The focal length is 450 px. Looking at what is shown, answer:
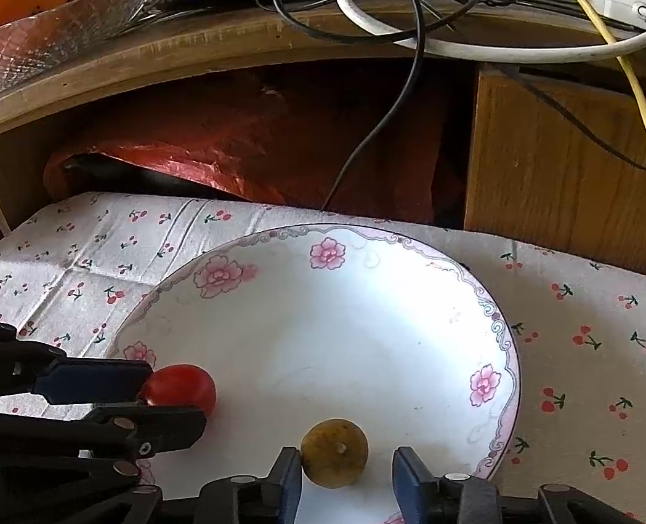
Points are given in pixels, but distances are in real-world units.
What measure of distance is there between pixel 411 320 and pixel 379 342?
19 millimetres

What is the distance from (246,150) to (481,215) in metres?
0.176

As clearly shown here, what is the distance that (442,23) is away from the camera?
0.189m

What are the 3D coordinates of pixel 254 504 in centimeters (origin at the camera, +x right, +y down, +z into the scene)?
(-1.6, 5.3, 9.0)

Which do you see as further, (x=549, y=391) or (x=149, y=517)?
(x=549, y=391)

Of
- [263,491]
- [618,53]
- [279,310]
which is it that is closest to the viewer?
[263,491]

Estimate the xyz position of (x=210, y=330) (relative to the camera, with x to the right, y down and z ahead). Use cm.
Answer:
(-5.9, 3.5, 23.2)

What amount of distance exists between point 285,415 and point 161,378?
5.7cm

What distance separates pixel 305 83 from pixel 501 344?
0.945ft

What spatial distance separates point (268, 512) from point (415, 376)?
0.125 meters

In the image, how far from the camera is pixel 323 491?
6.33 inches

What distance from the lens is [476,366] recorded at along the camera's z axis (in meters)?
0.183

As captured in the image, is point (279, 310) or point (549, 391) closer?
point (549, 391)

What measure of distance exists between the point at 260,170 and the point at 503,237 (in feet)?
0.578

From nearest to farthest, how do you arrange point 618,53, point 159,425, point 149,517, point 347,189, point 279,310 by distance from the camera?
point 149,517, point 159,425, point 618,53, point 279,310, point 347,189

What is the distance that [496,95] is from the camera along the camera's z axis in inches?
8.62

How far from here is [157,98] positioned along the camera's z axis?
393mm

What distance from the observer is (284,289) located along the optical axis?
25.0cm

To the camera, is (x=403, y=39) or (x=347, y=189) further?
(x=347, y=189)

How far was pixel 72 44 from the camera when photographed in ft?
0.882

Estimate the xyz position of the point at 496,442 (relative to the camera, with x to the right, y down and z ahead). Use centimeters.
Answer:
(6.0, 6.1, 14.0)

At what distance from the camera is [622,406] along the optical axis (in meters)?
0.173

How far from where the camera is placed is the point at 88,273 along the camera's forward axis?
0.302m
